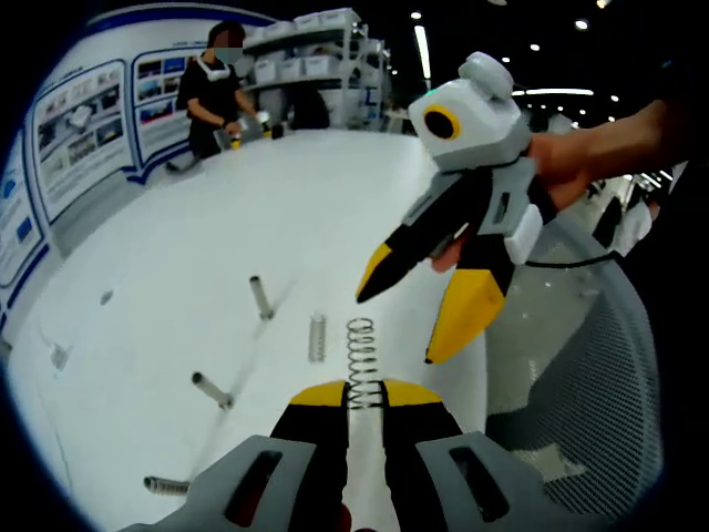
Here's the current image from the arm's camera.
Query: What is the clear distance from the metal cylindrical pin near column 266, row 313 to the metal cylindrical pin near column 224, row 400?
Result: about 0.10 m
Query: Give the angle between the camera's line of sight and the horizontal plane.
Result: about 40 degrees
